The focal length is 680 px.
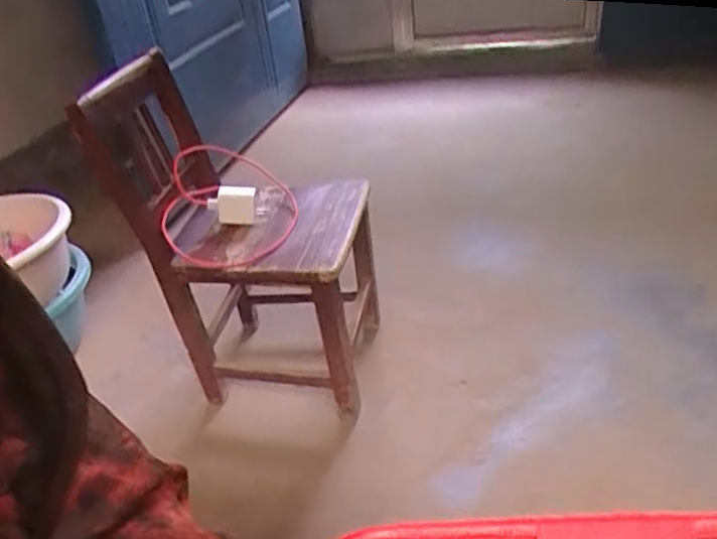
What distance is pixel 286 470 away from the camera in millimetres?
1146

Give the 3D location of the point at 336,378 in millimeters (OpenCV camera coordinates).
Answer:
(-38, 191, 1190)

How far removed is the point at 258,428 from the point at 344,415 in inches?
7.93

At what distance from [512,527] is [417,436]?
2.663ft

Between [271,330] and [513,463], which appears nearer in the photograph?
[513,463]

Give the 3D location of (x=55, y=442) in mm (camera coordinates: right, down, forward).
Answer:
(-132, 75, 294)

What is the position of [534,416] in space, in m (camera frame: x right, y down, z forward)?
(0.303, 0.253, 1.165)

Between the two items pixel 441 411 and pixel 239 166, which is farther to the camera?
pixel 239 166

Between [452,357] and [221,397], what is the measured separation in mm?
509

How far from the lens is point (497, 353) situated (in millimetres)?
1421

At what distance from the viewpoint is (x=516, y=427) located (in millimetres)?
1155

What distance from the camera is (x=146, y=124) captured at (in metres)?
1.125

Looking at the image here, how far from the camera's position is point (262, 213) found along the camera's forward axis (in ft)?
4.219

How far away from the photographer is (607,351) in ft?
4.554

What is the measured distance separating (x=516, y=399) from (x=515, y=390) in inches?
0.61

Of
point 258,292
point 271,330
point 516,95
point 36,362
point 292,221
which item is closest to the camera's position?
point 36,362

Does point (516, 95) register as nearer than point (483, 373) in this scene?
No

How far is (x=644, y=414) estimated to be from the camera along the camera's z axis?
1.117 metres

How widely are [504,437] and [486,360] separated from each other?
0.289 meters

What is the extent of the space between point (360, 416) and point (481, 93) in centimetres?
192.6

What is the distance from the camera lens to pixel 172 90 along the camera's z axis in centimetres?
115.6

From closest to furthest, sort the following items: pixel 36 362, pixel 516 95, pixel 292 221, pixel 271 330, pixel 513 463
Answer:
1. pixel 36 362
2. pixel 513 463
3. pixel 292 221
4. pixel 271 330
5. pixel 516 95

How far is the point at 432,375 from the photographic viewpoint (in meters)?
1.356
